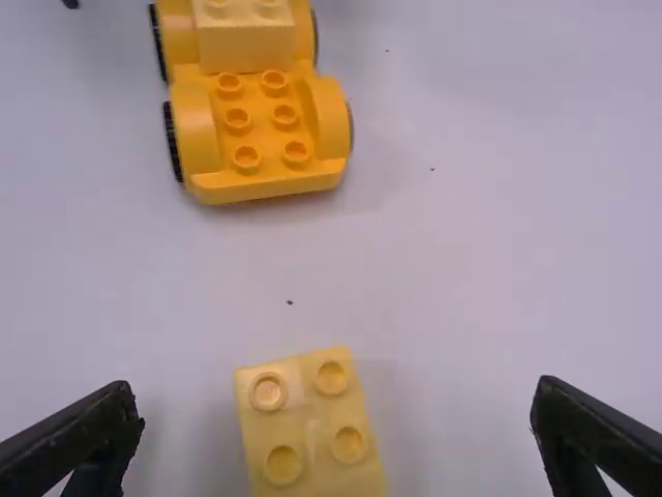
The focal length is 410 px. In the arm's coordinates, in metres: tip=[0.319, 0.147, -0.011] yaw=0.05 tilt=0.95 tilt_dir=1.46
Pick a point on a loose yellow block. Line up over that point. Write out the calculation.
Loose yellow block: pixel (311, 425)
Going straight down, the gripper lands at: (328, 406)
Error right in the picture ≈ -0.004 m
Error up in the picture ≈ -0.004 m
Picture right, in the arm's axes = (cos(yaw), sin(yaw)) = (cos(0.05), sin(0.05)) = (0.999, 0.050)
Picture up, in the arm's axes = (-sin(yaw), cos(yaw)) = (-0.050, 0.999)
Move = error right × picture right + error up × picture up = -0.004 × (0.999, 0.050) + (-0.004) × (-0.050, 0.999) = (-0.004, -0.004) m
Goal = tip + move = (0.319, 0.147) + (-0.004, -0.004) = (0.315, 0.143) m
Length of the move = √((-0.004)² + (-0.004)²) = 0.006 m
Lined up to begin with (within 0.02 m)? 0.006 < 0.02, so yes
